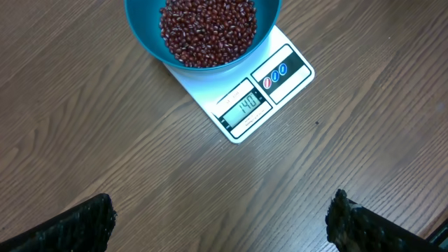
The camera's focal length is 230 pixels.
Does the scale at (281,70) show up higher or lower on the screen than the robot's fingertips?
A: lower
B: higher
B
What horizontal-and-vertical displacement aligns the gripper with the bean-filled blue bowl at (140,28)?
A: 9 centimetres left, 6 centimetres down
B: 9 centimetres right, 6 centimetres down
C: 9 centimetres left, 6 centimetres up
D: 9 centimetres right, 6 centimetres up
C
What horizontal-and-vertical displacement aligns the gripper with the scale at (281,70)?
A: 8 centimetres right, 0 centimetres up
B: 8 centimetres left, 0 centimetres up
A
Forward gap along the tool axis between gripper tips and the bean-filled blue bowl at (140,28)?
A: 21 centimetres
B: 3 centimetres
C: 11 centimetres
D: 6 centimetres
A
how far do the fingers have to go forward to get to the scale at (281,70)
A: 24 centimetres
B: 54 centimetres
A
